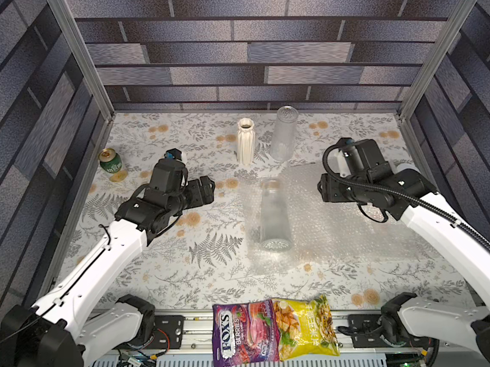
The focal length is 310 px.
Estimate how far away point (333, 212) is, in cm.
96.6
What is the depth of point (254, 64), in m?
1.110
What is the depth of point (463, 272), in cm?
46.1
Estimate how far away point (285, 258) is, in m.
0.858
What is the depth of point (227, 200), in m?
0.988
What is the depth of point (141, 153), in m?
1.112
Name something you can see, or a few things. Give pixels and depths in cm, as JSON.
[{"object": "clear textured glass vase", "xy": [283, 144], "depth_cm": 100.7}, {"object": "yellow snack bag", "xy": [307, 327], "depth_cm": 72.8}, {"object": "green beverage can", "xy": [110, 161], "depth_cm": 95.5}, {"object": "purple Fox's candy bag", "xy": [241, 333], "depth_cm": 72.8}]
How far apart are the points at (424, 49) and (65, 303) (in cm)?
120.5
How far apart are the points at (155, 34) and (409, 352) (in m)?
1.141
